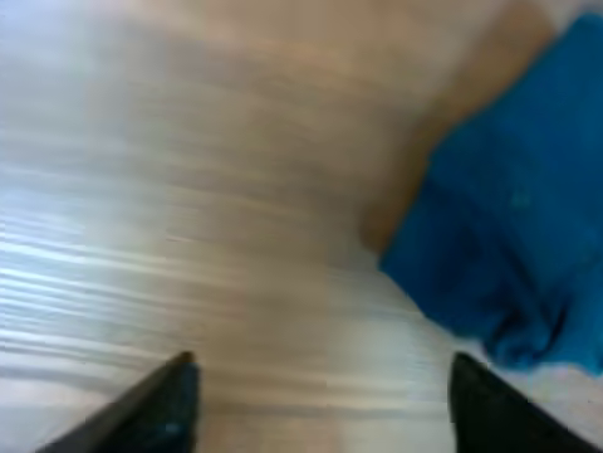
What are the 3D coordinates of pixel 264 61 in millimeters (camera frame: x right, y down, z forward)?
(-21, -96, 239)

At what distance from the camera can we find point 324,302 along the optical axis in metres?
0.309

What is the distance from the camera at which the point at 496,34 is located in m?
0.253

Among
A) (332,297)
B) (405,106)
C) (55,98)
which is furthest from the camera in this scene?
(332,297)

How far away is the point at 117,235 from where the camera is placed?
0.264m

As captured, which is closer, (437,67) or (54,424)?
(437,67)

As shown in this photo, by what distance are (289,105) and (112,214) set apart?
128mm

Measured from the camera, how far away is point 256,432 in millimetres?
348

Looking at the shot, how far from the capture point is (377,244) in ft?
0.973

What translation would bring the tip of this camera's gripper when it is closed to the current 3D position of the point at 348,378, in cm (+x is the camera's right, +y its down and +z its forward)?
(3.5, 9.4, 24.7)

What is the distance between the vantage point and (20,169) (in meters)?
0.241

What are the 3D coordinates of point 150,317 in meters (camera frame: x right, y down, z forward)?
(-0.105, 0.063, 0.290)

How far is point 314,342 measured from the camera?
322mm

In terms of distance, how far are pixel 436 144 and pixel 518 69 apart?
0.073m

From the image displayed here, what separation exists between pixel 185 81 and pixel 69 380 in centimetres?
22.5

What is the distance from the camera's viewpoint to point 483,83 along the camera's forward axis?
10.38 inches

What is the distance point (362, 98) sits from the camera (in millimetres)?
255

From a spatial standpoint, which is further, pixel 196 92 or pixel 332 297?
pixel 332 297

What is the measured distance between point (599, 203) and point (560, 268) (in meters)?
0.059

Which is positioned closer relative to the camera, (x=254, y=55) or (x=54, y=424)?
(x=254, y=55)

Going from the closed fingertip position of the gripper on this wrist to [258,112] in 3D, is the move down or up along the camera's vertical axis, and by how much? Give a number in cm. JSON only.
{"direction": "up", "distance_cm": 10.3}

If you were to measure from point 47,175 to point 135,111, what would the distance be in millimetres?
64

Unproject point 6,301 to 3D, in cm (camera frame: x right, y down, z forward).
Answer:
(-18.7, 4.8, 26.9)

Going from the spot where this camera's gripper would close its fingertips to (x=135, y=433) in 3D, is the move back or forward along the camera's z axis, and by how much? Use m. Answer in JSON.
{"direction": "back", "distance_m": 0.028}

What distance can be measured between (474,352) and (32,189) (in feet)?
1.172

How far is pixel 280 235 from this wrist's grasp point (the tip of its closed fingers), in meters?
0.190

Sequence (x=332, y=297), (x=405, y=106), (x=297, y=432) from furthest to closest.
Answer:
(x=297, y=432)
(x=332, y=297)
(x=405, y=106)
